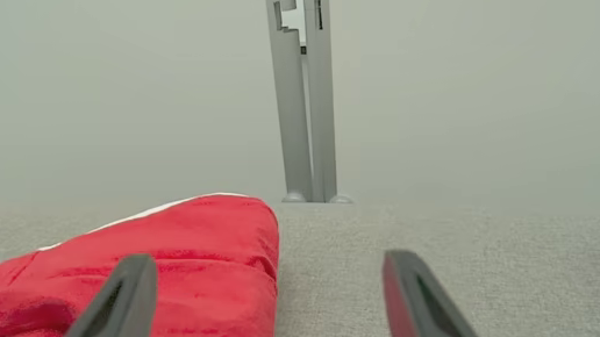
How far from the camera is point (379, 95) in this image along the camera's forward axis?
2.485 feet

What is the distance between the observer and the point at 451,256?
0.394m

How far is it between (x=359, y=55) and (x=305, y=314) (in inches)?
18.44

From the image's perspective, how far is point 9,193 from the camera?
95.6 centimetres

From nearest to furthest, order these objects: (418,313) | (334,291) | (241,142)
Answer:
(418,313) < (334,291) < (241,142)

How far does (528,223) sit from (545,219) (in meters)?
0.016

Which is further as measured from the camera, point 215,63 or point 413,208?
point 215,63

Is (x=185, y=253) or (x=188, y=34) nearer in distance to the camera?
(x=185, y=253)

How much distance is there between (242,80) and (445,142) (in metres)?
0.280

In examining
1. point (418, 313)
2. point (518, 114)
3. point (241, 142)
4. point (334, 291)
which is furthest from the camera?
point (241, 142)

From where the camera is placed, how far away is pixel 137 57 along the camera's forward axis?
32.04 inches

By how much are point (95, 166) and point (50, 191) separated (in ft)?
0.358

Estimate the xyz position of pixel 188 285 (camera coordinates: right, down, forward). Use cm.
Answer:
(-5.6, 5.9, 28.5)

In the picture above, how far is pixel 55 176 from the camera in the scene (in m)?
0.922

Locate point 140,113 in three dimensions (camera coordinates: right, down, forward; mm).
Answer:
(-237, -82, 847)

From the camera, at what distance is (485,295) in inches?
13.70

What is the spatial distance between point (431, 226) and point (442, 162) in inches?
13.74

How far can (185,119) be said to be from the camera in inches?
32.89

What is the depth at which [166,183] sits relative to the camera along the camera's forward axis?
0.882 metres

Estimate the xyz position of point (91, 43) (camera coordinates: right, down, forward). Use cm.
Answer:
(-29.9, -17.9, 81.9)

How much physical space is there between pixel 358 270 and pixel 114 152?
60.5 cm

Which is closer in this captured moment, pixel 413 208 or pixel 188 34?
pixel 413 208

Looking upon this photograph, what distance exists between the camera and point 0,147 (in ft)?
3.027
